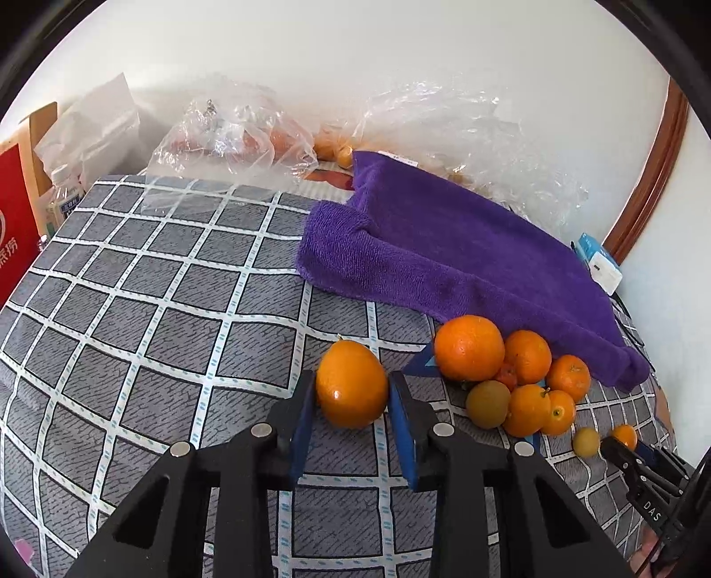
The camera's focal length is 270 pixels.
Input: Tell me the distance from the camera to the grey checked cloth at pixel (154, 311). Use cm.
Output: about 12.7 cm
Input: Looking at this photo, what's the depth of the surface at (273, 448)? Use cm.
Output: about 7.3 cm
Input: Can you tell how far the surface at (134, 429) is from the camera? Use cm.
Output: about 8.5 cm
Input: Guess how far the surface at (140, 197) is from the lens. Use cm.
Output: about 17.7 cm
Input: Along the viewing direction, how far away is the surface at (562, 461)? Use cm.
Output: about 12.4 cm
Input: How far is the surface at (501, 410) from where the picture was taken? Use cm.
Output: about 12.3 cm
